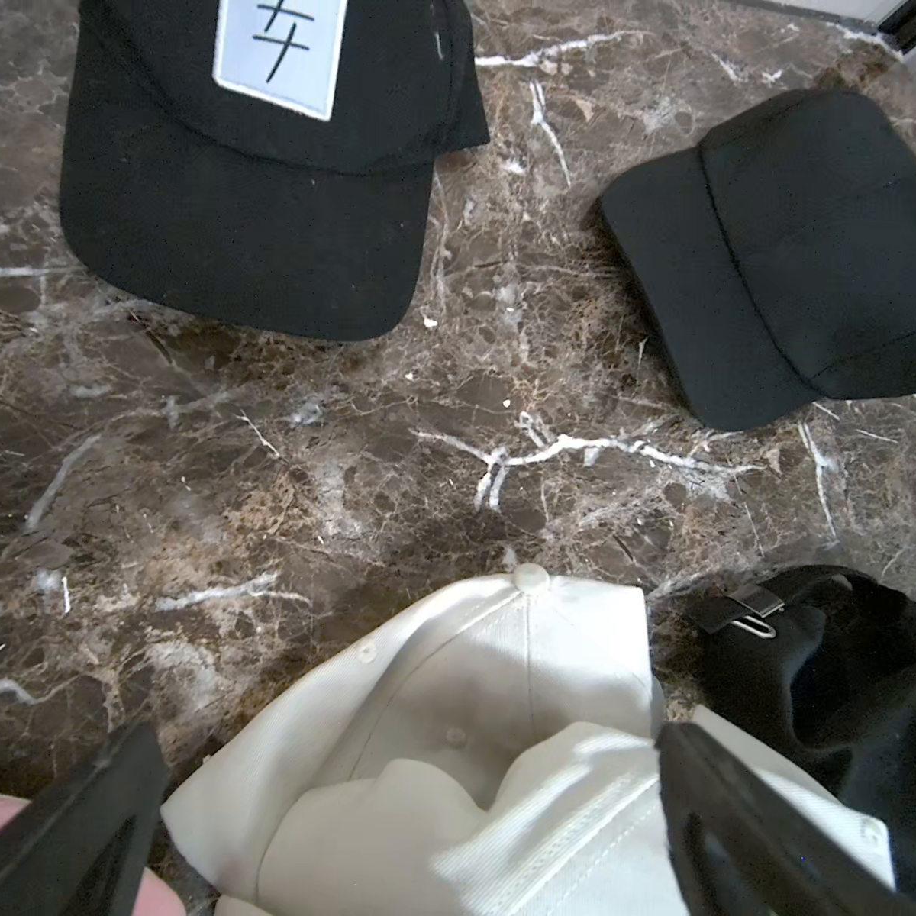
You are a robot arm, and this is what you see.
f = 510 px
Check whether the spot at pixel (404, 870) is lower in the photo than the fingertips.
Yes.
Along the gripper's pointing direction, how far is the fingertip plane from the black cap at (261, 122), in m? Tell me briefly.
About 0.191 metres, forward only.
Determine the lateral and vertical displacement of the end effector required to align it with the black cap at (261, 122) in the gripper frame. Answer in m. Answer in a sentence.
Shift it 0.061 metres left and 0.108 metres up.
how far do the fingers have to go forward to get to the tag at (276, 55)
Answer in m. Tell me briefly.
0.194 metres along the approach axis.
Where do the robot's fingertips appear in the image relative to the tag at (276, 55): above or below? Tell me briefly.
The robot's fingertips appear below the tag at (276, 55) in the image.
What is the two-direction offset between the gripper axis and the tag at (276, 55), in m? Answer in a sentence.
Shift 0.053 metres left and 0.131 metres up.
